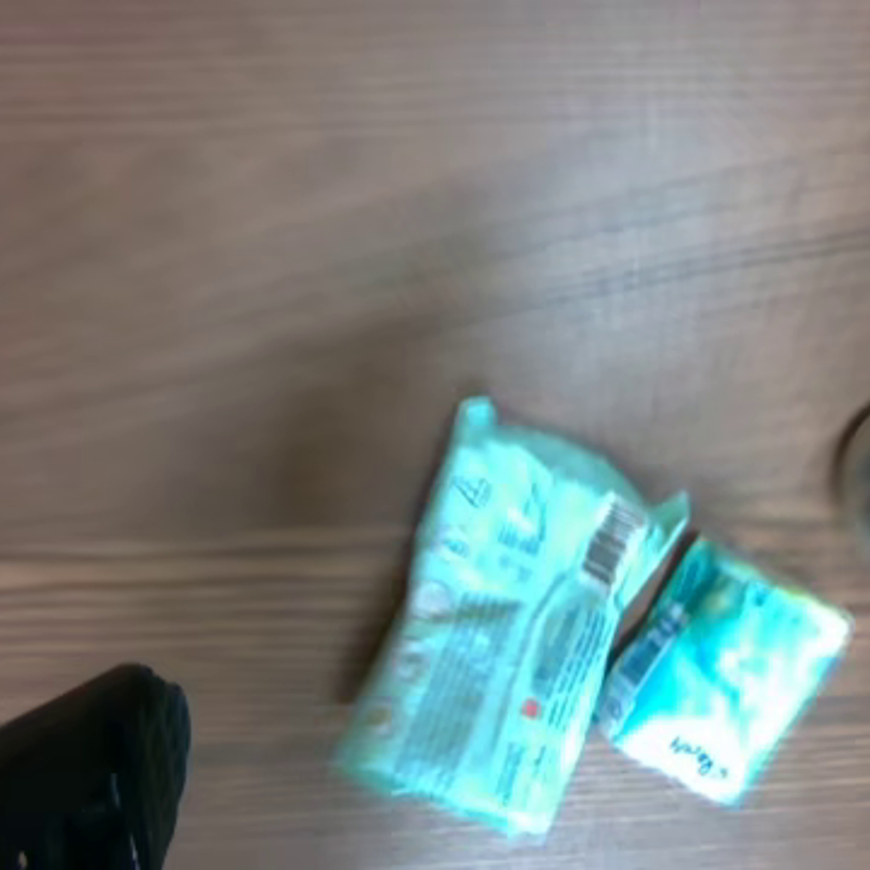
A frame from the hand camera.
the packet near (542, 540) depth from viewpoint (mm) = 244
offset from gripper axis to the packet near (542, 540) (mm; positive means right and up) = (-1, -64)
